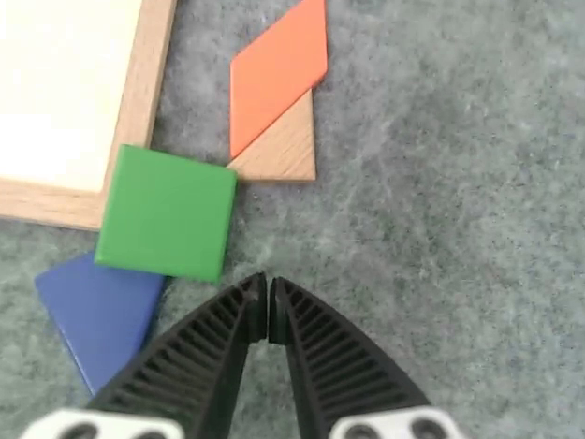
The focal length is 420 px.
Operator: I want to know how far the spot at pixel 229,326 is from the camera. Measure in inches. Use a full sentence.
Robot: From where the picture was taken, the spot at pixel 229,326 is about 4.3 inches away.
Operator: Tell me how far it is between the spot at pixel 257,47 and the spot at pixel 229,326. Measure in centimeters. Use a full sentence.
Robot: The distance from the spot at pixel 257,47 to the spot at pixel 229,326 is 10.0 centimeters.
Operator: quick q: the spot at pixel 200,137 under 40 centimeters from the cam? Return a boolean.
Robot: True
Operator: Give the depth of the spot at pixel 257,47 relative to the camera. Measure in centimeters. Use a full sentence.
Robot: The z-distance from the camera to the spot at pixel 257,47 is 15.4 centimeters.
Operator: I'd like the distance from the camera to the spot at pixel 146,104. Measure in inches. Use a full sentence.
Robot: Looking through the camera, the spot at pixel 146,104 is about 5.6 inches away.
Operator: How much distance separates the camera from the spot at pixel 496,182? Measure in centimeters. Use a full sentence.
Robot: The spot at pixel 496,182 has a depth from the camera of 16.9 centimeters.
